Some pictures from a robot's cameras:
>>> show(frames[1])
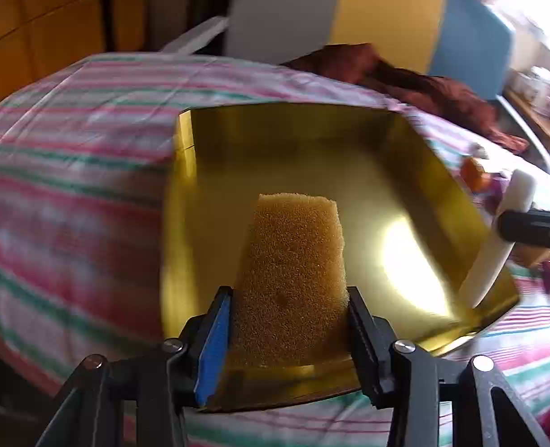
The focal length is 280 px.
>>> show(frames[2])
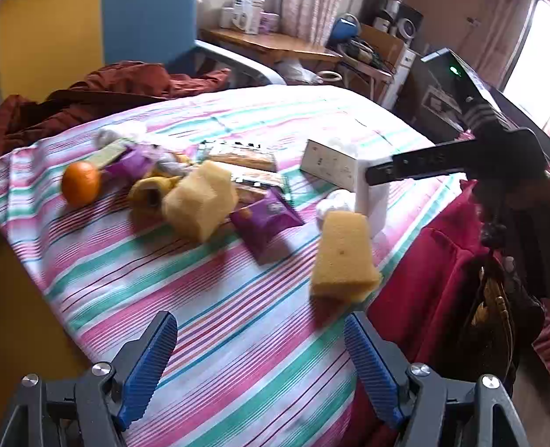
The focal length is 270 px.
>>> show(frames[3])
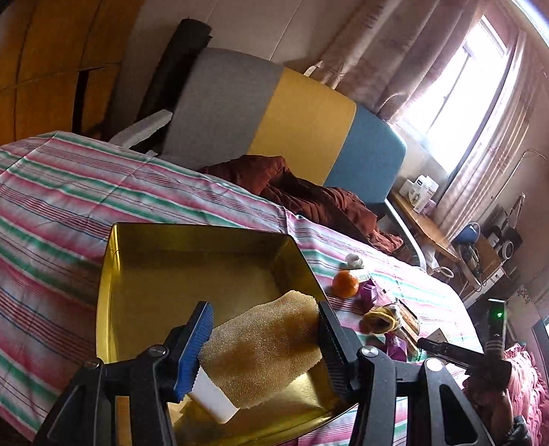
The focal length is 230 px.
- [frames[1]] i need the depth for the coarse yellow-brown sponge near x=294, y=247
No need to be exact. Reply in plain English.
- That's 124 mm.
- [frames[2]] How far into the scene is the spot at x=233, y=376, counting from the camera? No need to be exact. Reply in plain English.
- Somewhere near 177 mm.
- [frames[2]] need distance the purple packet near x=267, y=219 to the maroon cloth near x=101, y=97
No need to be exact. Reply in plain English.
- Straight line: 462 mm.
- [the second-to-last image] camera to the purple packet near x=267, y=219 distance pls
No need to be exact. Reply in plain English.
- Depth: 260 mm.
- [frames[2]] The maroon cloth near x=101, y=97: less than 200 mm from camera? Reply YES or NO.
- NO
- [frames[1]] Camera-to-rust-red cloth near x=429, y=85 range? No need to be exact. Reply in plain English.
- Estimated at 523 mm.
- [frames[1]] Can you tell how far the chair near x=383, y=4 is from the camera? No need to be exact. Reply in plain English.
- I'd estimate 676 mm.
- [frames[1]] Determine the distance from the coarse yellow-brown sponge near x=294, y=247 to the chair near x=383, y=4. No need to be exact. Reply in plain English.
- 1010 mm or so.
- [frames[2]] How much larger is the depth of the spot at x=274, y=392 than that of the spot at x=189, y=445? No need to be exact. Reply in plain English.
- My estimate is 43 mm.
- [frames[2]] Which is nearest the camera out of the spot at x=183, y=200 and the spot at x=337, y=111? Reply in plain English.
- The nearer one is the spot at x=183, y=200.
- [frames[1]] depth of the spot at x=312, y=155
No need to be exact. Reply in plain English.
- The camera is 313 mm from the spot at x=312, y=155.
